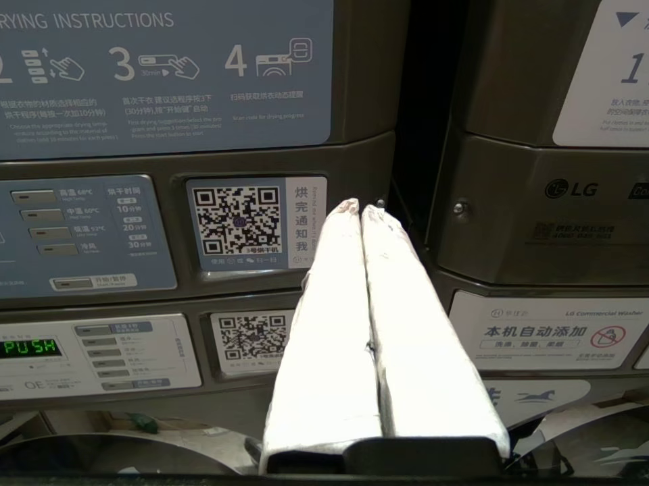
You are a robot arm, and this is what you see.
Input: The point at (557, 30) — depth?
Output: 27 cm
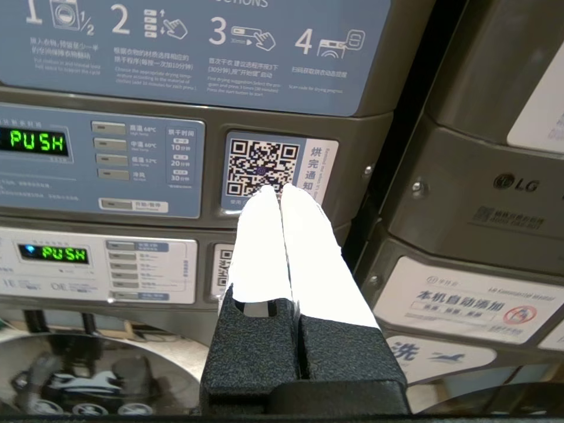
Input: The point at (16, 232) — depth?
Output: 36 cm
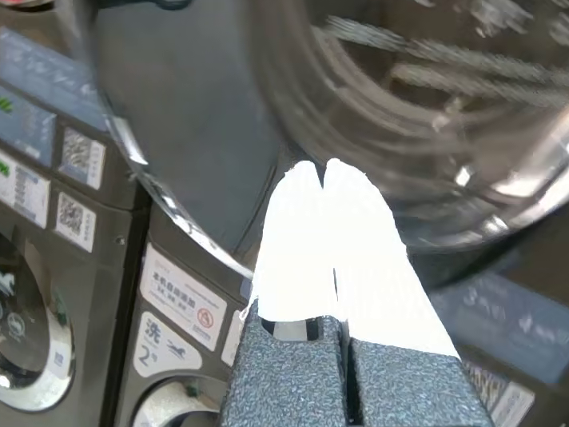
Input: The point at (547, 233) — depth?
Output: 55 cm
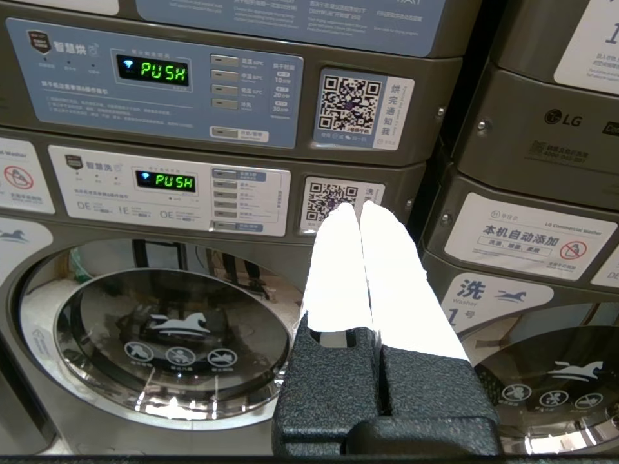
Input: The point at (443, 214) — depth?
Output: 56 cm
